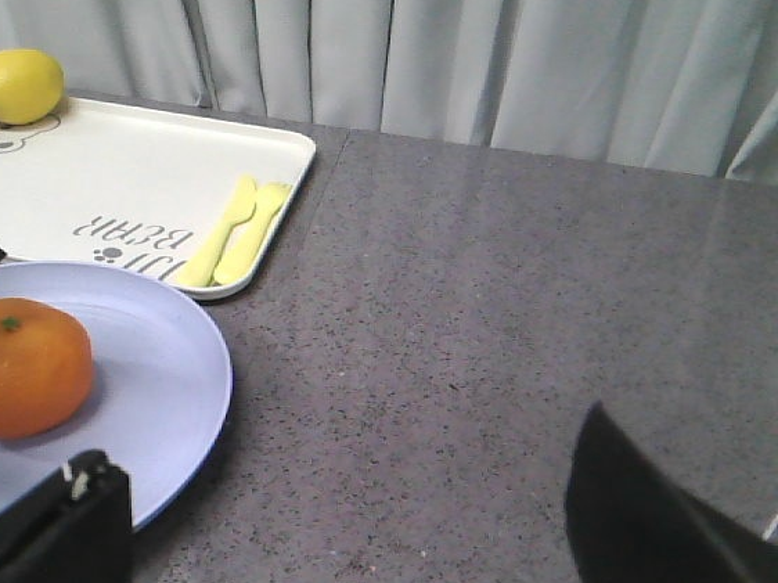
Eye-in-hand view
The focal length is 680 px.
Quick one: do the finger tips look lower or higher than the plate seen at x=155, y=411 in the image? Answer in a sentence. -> In the image, the finger tips appear lower than the plate seen at x=155, y=411.
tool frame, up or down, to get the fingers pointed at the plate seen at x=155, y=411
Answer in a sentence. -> To aim directly at the plate seen at x=155, y=411, the end effector must shift, in its own frame, down.
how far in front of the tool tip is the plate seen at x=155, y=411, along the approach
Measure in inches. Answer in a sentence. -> The remaining forward travel before the fingers are even with the plate seen at x=155, y=411 is 9.1in.
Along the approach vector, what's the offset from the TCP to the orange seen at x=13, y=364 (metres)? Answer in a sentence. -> The along-axis distance from the fingertips to the orange seen at x=13, y=364 works out to 0.192m.
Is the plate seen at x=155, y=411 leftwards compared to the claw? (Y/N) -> Y.
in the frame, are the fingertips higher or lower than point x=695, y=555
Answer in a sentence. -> In the frame, the fingertips appear higher than point x=695, y=555.
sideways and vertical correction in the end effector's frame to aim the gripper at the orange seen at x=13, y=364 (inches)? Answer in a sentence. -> In the gripper's frame, pointing the fingers straight at the orange seen at x=13, y=364 calls for a shift of 6.0in left and 2.7in down.
